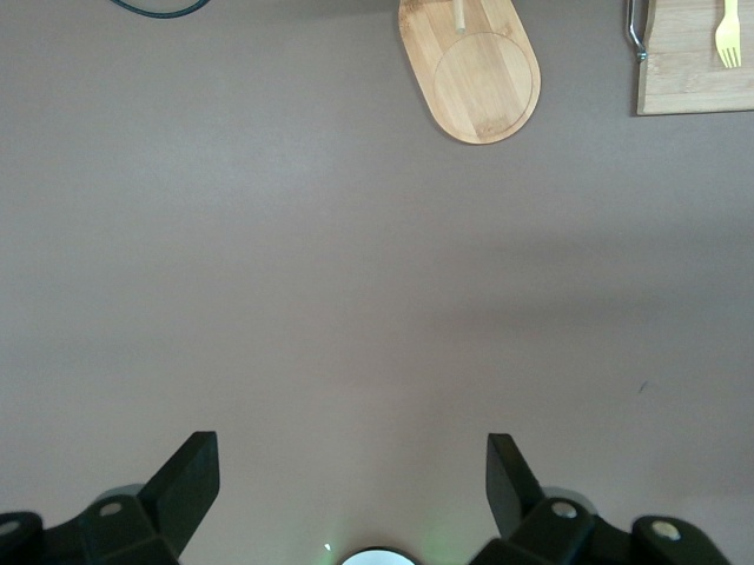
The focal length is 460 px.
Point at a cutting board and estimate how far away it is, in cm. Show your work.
Location: (477, 75)
Edges: (418, 83), (527, 39)
Span in pixels = √((527 - 418)² + (83 - 39)²) = 118 px
Physical span ≈ 13.9 cm
Depth = focal length × physical span / span in pixels = 460 × 13.9 / 118 = 54.2 cm
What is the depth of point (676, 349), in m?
0.62
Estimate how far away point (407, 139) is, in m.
0.58
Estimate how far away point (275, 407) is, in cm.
65.8
